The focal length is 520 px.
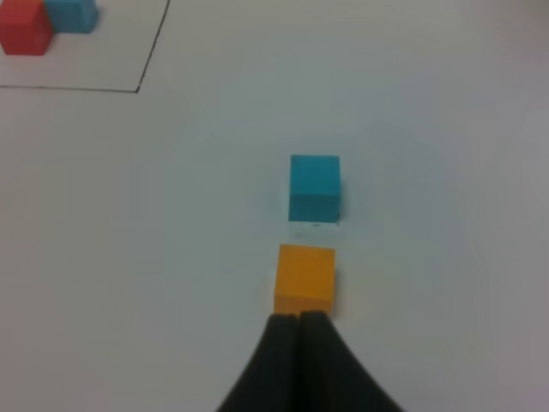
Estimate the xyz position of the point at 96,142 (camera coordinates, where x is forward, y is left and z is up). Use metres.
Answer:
(0.478, 0.163, 0.058)

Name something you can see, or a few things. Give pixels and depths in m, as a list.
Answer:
- loose light blue cube (314,187): 0.408 m
- loose orange cube (304,278): 0.361 m

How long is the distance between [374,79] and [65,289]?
36.0cm

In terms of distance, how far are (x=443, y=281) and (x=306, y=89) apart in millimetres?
240

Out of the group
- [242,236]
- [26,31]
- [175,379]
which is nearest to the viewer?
[175,379]

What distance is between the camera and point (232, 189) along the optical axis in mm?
451

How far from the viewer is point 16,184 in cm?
44.5

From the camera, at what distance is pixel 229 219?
1.416 ft

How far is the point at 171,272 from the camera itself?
0.40 metres

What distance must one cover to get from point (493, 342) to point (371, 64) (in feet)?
1.03

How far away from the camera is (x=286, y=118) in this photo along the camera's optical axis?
0.51 metres

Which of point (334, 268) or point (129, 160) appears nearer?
point (334, 268)

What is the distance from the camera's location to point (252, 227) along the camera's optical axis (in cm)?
42.7

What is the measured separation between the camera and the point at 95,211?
431 millimetres

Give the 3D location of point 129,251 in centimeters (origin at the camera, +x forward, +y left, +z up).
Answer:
(40.8, 11.5, -3.5)

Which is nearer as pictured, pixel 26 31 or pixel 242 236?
pixel 242 236

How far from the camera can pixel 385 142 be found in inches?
19.37

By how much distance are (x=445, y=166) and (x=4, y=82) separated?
43.2 centimetres
